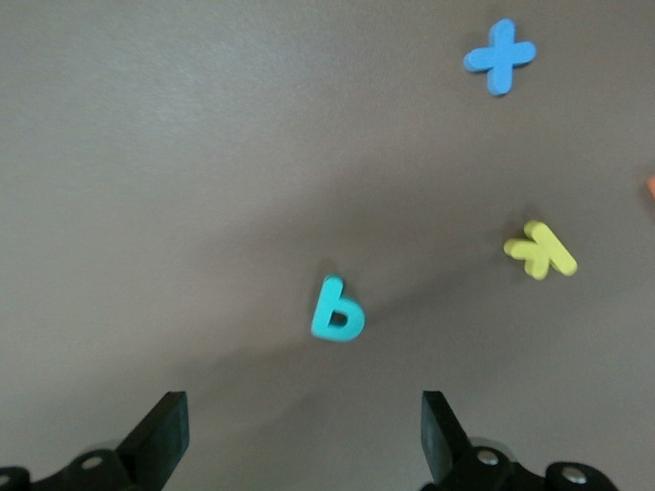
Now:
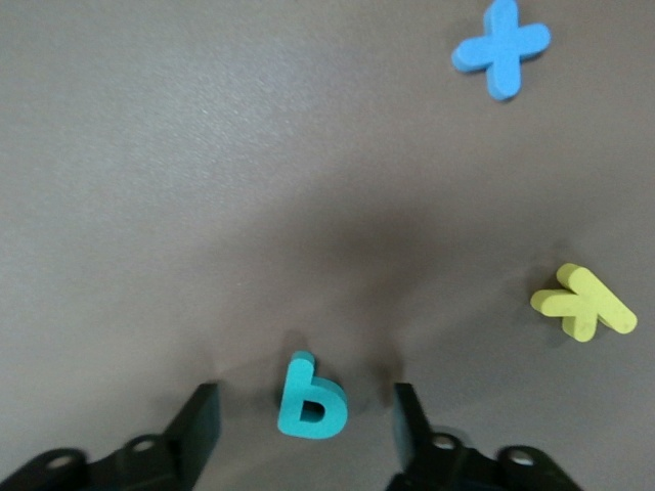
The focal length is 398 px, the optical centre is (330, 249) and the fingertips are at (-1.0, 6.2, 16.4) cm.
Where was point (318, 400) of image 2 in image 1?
[343, 311]
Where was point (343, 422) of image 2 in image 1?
[361, 329]
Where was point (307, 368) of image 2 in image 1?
[337, 287]
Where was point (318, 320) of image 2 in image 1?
[346, 251]
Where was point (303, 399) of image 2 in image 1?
[332, 310]
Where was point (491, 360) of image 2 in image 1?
[471, 290]
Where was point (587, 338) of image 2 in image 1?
[541, 277]
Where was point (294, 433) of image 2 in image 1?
[323, 336]
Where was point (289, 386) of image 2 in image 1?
[321, 300]
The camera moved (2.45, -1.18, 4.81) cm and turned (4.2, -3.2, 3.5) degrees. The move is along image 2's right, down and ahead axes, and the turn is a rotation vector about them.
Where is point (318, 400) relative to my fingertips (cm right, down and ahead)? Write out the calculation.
Same point in image 1: (343, 311)
Lens distortion: small
Corrected for the turn = (343, 311) rotated by (-4.2, 3.2, -3.5) degrees = (370, 340)
Disparity in y = 340 - 400 = -60 px
Pixels from centre = 340 - 249 = 91 px
Depth = (focal length * move down - pixels from centre * move ahead) / disparity = (398 * (-1.18) - 91 * 4.81) / (-60) = (-469.64 - 437.71) / (-60) = -907.35 / (-60) = 15.1 cm
Right of the camera = (x - centre x) * depth / focal length = (318 - 330) * 15.1 / 398 = -0.5 cm
Down from the camera = (y - centre y) * depth / focal length = (400 - 249) * 15.1 / 398 = 5.7 cm
Offset = (right, down, depth) - fingertips = (-0.5, 5.7, 15.1) - (-1.0, 6.2, 16.4) = (0.5, -0.5, -1.3) cm
Between the fingers? yes
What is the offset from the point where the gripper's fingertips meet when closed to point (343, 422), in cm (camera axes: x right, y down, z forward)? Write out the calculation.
Same point in image 1: (361, 329)
Lens distortion: small
Corrected for the turn = (361, 329) rotated by (-4.2, 3.2, -3.5) degrees = (390, 358)
Disparity in y = 358 - 422 = -64 px
Pixels from centre = 358 - 249 = 109 px
Depth = (focal length * move down - pixels from centre * move ahead) / disparity = (398 * (-1.18) - 109 * 4.81) / (-64) = (-469.64 - 524.29) / (-64) = -993.93 / (-64) = 15.5 cm
Right of the camera = (x - centre x) * depth / focal length = (343 - 330) * 15.5 / 398 = 0.5 cm
Down from the camera = (y - centre y) * depth / focal length = (422 - 249) * 15.5 / 398 = 6.7 cm
Offset = (right, down, depth) - fingertips = (0.5, 6.7, 15.5) - (-1.0, 6.2, 16.4) = (1.5, 0.5, -0.9) cm
Between the fingers? yes
